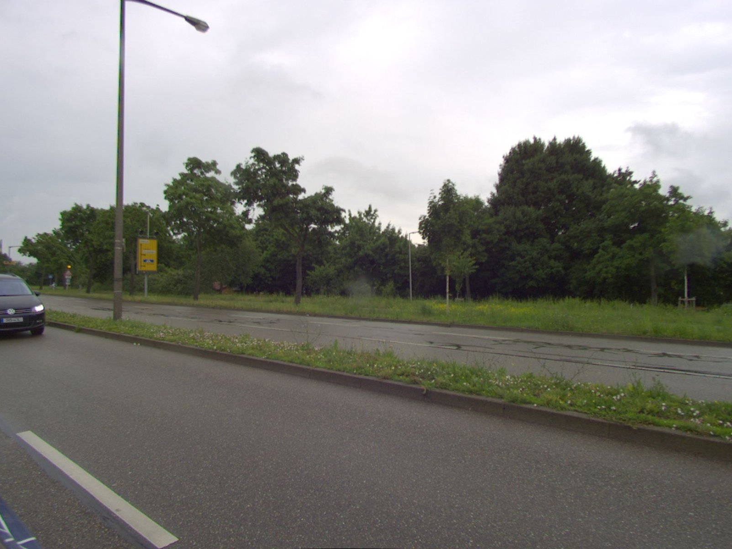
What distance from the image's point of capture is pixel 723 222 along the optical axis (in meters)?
32.2

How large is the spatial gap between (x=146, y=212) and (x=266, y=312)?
23.6m

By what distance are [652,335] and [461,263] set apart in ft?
52.3

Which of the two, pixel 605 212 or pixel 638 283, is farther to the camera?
pixel 638 283

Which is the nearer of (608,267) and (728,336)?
(728,336)

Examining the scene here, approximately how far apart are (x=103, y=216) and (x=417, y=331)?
3836 centimetres

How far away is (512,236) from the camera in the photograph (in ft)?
128

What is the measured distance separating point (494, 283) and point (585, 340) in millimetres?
25160

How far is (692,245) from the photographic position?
2274 cm

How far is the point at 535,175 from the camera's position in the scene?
3987cm

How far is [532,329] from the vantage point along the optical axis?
16.8m

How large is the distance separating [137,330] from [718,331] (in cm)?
1718

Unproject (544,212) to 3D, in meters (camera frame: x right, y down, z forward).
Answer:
(15.05, -5.06, 38.96)

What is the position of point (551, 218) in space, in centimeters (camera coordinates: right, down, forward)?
(1562, -458, 3900)

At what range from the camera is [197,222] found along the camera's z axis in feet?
126

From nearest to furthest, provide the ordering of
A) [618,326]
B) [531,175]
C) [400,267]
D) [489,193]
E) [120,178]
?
1. [120,178]
2. [618,326]
3. [531,175]
4. [489,193]
5. [400,267]

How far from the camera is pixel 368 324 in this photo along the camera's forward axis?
62.0 ft

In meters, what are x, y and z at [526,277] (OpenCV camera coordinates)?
(14.56, 0.30, 42.04)

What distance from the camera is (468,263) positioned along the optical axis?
3147cm

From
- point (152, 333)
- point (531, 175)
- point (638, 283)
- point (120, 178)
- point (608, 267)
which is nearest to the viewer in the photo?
point (152, 333)

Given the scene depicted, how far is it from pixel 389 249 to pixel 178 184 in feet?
71.5

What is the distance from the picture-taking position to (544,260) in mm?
37356

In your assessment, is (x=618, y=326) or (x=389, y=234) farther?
(x=389, y=234)
